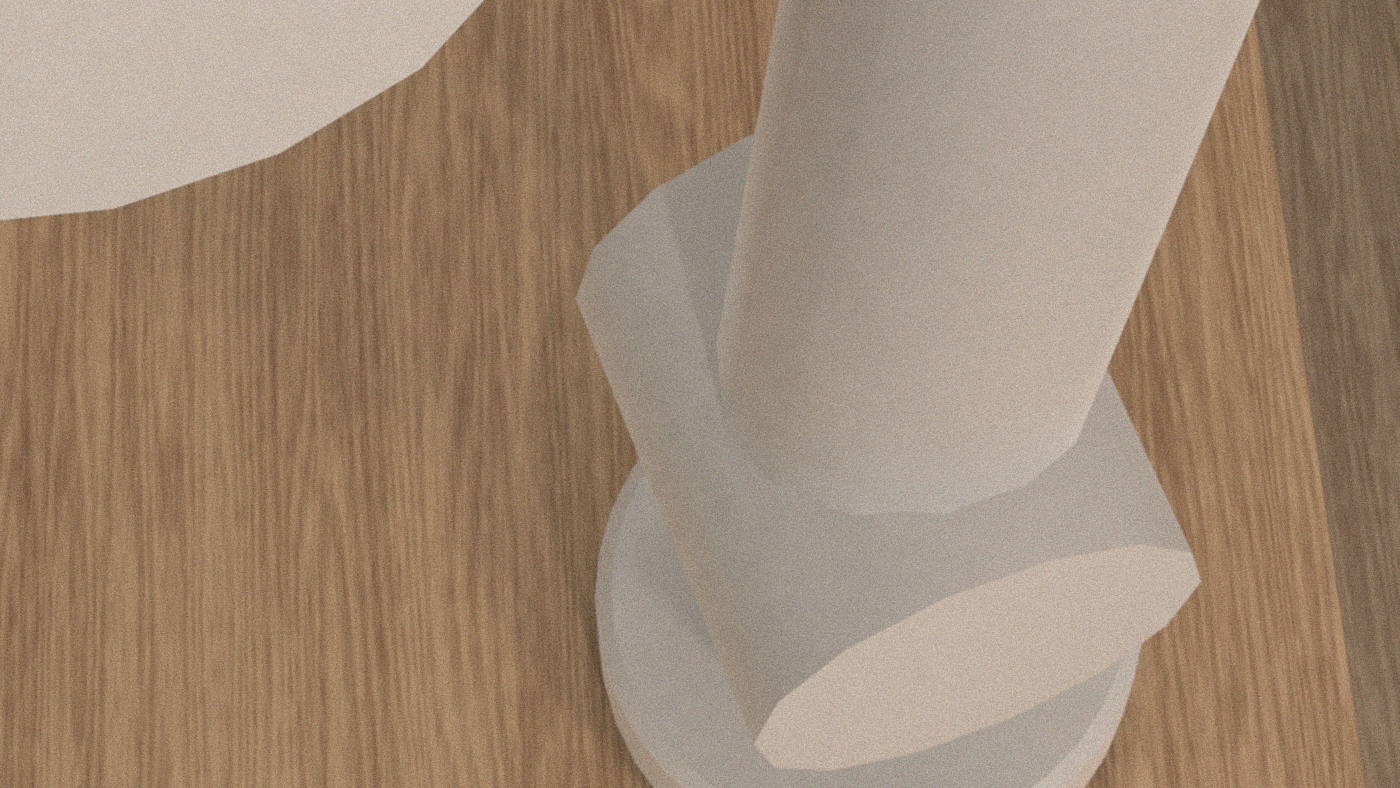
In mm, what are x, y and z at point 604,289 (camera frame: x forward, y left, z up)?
(743, 20, 22)

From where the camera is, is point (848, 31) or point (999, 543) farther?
point (999, 543)

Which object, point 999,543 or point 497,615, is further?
point 497,615

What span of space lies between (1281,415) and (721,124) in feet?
0.536

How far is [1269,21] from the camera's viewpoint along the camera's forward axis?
2010 millimetres

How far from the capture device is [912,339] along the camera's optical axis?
2.042 ft

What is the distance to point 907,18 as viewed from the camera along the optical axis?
53.8cm

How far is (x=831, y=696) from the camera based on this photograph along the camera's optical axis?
0.712 metres

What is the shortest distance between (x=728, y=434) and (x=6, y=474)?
250 mm

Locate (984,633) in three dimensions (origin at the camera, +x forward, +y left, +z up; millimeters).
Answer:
(712, -57, -48)

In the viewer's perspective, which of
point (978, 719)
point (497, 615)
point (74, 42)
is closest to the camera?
point (74, 42)

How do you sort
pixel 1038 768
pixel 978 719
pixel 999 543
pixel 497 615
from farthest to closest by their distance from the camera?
1. pixel 497 615
2. pixel 1038 768
3. pixel 978 719
4. pixel 999 543

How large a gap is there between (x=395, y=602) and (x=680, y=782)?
96mm

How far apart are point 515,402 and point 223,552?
0.082m

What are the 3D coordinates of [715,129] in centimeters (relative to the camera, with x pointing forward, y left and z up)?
(92.2, -0.4, 6.9)

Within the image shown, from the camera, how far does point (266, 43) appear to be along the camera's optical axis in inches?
16.81

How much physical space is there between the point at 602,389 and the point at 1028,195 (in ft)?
1.088

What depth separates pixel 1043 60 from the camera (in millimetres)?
534

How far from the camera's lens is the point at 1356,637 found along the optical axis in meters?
1.864

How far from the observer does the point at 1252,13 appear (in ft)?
1.820

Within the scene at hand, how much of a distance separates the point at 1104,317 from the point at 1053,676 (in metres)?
0.144

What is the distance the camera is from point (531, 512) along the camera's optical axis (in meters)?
0.880

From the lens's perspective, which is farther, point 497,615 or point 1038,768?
point 497,615
